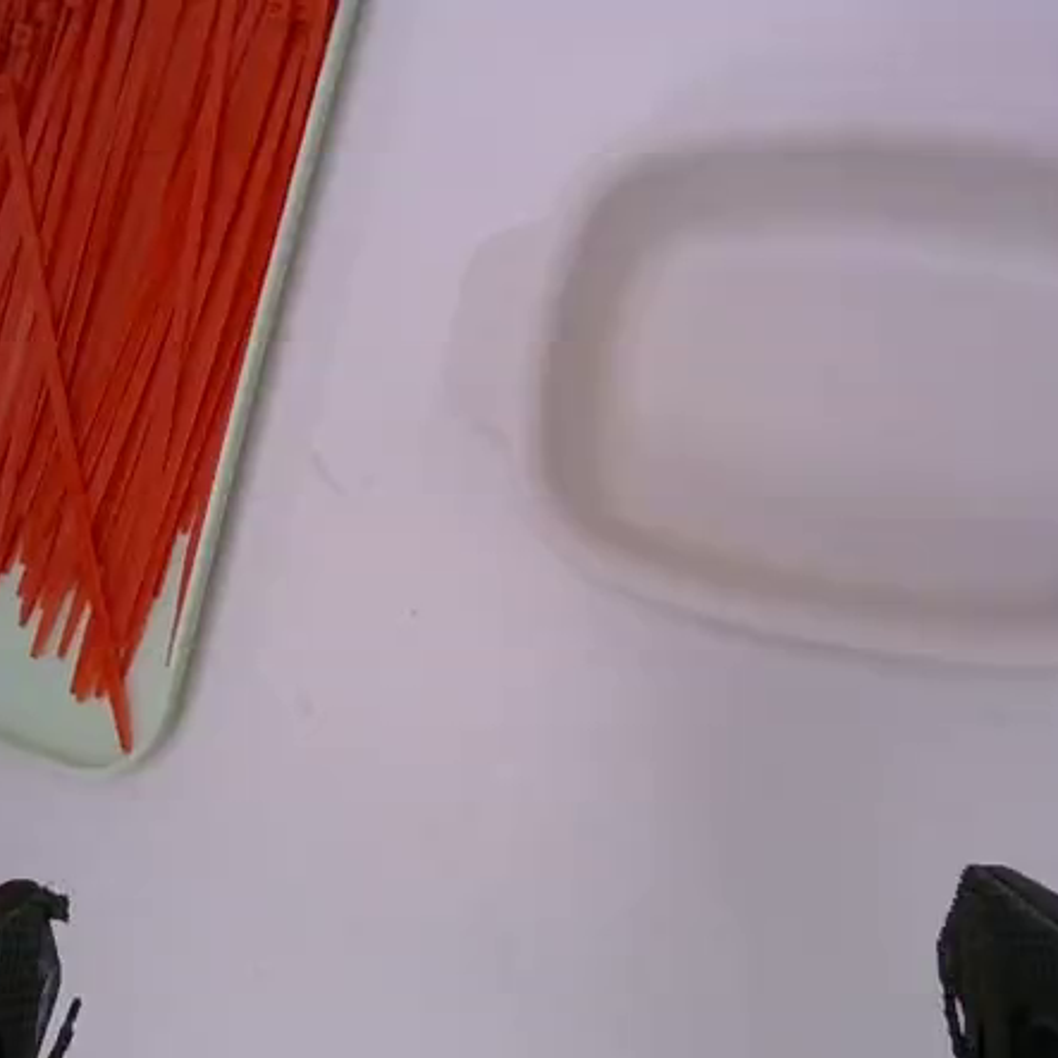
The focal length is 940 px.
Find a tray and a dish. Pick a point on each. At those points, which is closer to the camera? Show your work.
Tray: pixel (91, 712), depth ≈ 35.1 cm
Dish: pixel (903, 397), depth ≈ 28.4 cm
Compare the depths: 28.4 < 35.1
Closer: dish
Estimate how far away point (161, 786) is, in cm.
34.2
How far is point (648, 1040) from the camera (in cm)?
29.1
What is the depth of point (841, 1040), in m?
0.277
